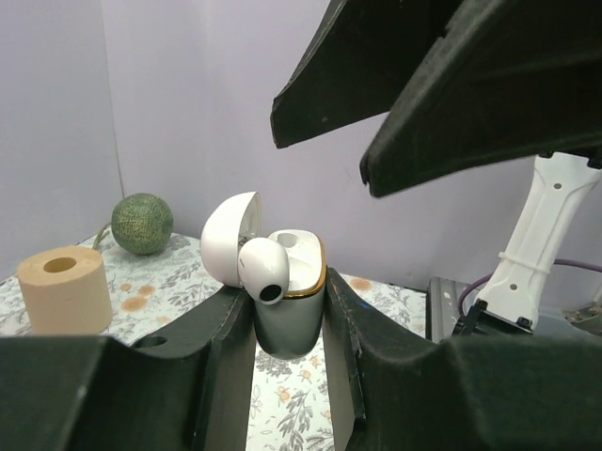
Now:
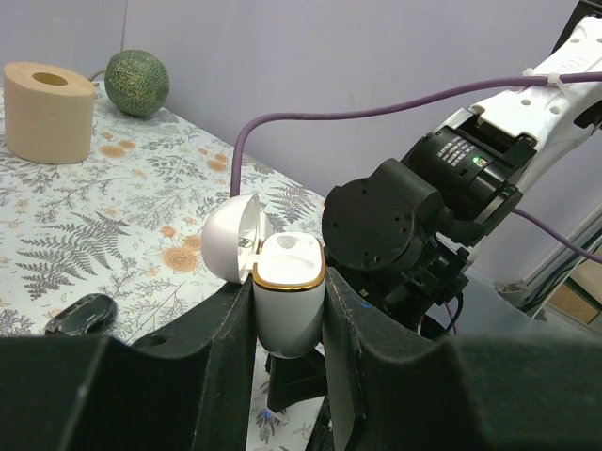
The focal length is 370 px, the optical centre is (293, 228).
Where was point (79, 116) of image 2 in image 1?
[93, 289]
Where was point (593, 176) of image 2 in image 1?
out of view
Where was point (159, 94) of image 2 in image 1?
[164, 228]
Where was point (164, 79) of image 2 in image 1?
[165, 213]
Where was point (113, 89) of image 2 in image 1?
[121, 239]
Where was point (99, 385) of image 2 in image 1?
on the gripper
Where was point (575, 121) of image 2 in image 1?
[589, 166]
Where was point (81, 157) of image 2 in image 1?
[105, 324]
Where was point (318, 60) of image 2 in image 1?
[304, 149]
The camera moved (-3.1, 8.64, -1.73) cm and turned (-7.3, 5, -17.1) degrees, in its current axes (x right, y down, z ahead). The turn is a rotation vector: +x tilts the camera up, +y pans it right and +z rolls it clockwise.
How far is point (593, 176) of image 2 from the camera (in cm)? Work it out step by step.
In image 1: out of view, so can't triangulate
Estimated depth ≈ 63.7 cm
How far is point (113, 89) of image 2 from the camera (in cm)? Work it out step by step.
In image 1: (121, 239)
Lens distortion: small
Without the rotation = (121, 239) rotated by (7.3, -5, 17.1) degrees = (90, 133)
Parallax in y = 133 - 89 = 44 px
Pixels from centre = 133 - 228 = -95 px
Depth = (focal length · move down - pixels from centre · move ahead) / parallax = (370 · 8.64 - (-95) · (-1.73)) / 44 = (3196.8 - 164.35) / 44 = 3032.45 / 44 = 68.9 cm
